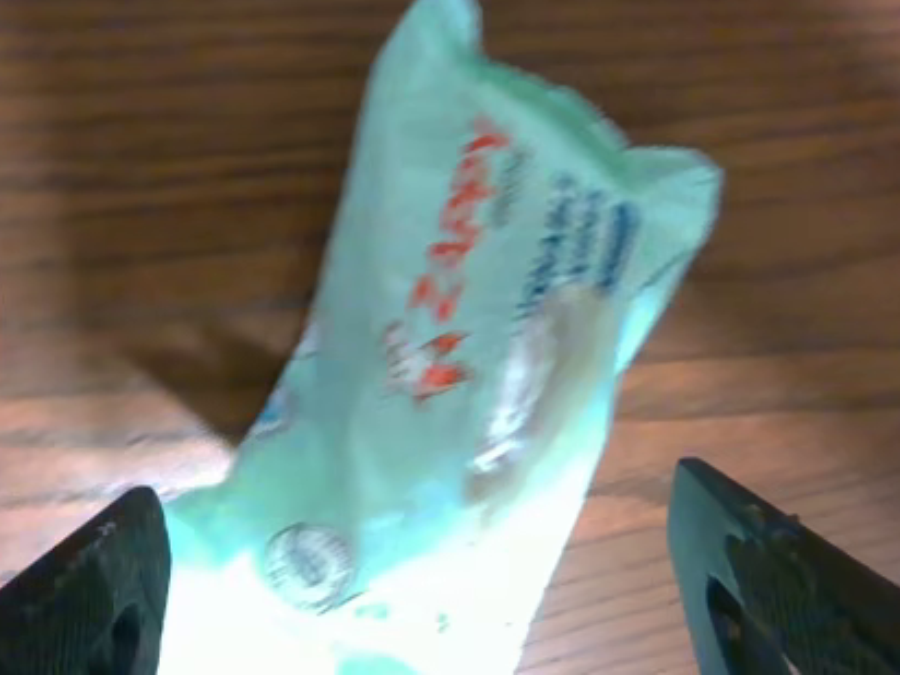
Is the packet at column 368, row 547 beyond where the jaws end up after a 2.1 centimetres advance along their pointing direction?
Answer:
No
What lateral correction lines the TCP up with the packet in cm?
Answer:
0.4 centimetres left
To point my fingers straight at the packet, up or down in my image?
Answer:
Down
